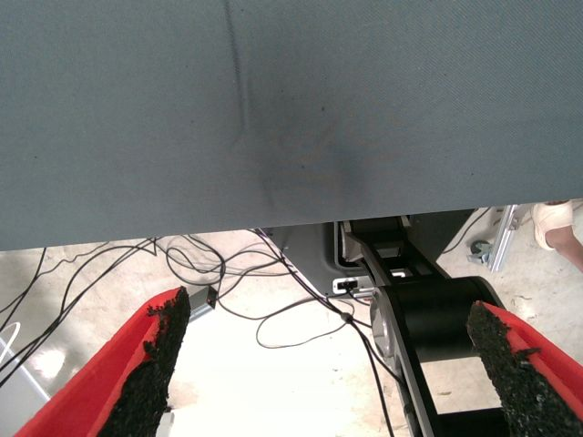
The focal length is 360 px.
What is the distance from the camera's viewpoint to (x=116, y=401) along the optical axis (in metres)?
0.063

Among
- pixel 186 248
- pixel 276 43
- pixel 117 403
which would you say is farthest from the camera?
pixel 186 248

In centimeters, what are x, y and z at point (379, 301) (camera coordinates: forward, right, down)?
(55.1, 12.7, 12.4)

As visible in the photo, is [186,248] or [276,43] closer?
[276,43]

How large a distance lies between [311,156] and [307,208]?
0.121 feet

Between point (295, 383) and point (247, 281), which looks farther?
point (295, 383)

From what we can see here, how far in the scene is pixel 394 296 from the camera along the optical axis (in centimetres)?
53.1

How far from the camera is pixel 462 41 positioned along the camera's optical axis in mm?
191

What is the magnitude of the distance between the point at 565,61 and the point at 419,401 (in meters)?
0.379

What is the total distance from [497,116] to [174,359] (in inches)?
8.75

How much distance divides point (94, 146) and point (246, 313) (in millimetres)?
1367

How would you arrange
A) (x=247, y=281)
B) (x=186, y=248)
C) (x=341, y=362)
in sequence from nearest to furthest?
(x=186, y=248), (x=247, y=281), (x=341, y=362)

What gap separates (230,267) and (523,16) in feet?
4.145

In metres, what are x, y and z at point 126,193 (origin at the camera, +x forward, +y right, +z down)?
(0.225, -0.110, -0.018)

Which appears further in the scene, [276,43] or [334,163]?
[334,163]

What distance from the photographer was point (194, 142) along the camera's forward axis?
210mm

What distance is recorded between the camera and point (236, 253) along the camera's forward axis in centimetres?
132.7

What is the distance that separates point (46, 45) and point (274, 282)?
128.2 centimetres

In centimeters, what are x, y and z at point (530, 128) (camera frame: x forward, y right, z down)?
(22.0, 14.6, -5.9)

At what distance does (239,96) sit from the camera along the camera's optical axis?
0.650 ft

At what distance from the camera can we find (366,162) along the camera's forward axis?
8.87 inches

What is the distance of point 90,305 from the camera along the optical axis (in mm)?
1403

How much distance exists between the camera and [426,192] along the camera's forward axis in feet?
0.786
